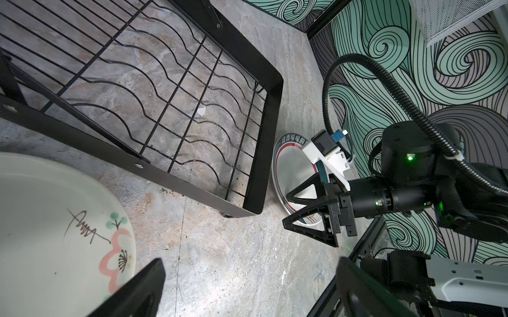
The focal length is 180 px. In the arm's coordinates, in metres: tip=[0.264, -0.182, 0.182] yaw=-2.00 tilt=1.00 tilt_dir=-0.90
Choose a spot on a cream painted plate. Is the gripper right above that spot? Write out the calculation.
Cream painted plate: pixel (67, 243)
Spot straight below the gripper: (168, 251)
Offset right in the picture ~ -0.096 m
Offset up in the picture ~ 0.010 m
Picture right, in the arm's axes = (cos(yaw), sin(yaw)) = (cos(-2.00), sin(-2.00)) = (-0.416, -0.909)
Picture up, in the arm's axes = (-sin(yaw), cos(yaw)) = (0.909, -0.416)
Move = offset right * picture right + offset up * picture up = -0.096 * (-0.416, -0.909) + 0.010 * (0.909, -0.416) = (0.049, 0.083) m
New position = tip + move = (0.264, -0.182) + (0.049, 0.083) = (0.313, -0.099) m
Distance to move = sqrt(0.049**2 + 0.083**2) = 0.096 m
Lined up (within 0.02 m)? 0.096 >= 0.02, so no
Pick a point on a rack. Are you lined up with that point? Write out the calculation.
Rack: pixel (152, 89)
Spot straight below the gripper: (168, 251)
Offset right in the picture ~ -0.059 m
Offset up in the picture ~ 0.201 m
Picture right, in the arm's axes = (cos(yaw), sin(yaw)) = (cos(-2.00), sin(-2.00)) = (-0.416, -0.909)
Picture up, in the arm's axes = (-sin(yaw), cos(yaw)) = (0.909, -0.416)
Move = offset right * picture right + offset up * picture up = -0.059 * (-0.416, -0.909) + 0.201 * (0.909, -0.416) = (0.207, -0.030) m
New position = tip + move = (0.264, -0.182) + (0.207, -0.030) = (0.471, -0.212) m
Distance to move = sqrt(0.207**2 + (-0.030)**2) = 0.209 m
Lined up (within 0.02 m)? 0.209 >= 0.02, so no
